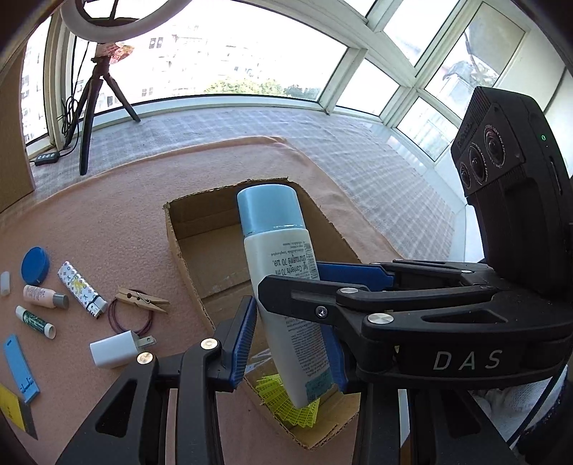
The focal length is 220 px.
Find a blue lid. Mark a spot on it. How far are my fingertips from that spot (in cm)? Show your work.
Where the fingertips would meet: pixel (287, 301), depth ≈ 13.1 cm
Blue lid: pixel (267, 207), depth ≈ 12.4 cm
Ahead = object depth - fingertip depth = 12.4 - 13.1 = -0.7 cm
Right of the fingertips ≈ -1.1 cm
Down from the fingertips ≈ -5.5 cm
Total distance = sqrt(ahead^2 + right^2 + down^2) = sqrt((-0.7)^2 + (-1.1)^2 + (-5.5)^2) = 5.7 cm
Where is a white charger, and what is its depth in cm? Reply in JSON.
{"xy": [120, 349], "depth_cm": 12.7}
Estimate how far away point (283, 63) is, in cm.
52.0
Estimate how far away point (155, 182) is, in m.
0.275
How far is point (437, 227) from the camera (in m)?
0.585
